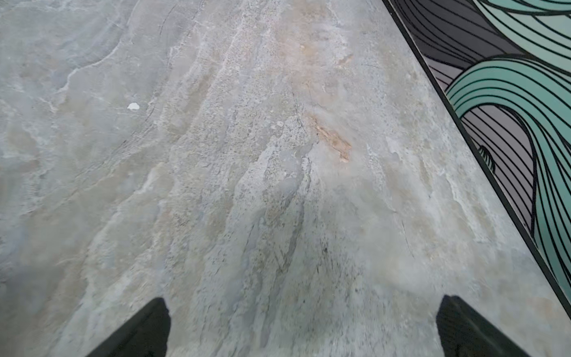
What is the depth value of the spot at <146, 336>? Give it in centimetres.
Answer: 8.5 cm
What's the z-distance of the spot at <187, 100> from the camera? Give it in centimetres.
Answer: 24.5 cm
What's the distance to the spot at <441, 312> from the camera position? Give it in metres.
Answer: 0.096 m
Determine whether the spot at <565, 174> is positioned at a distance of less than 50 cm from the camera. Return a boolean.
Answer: True
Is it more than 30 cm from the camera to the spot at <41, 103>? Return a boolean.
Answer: False
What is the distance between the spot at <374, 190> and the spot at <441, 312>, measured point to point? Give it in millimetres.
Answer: 145 mm
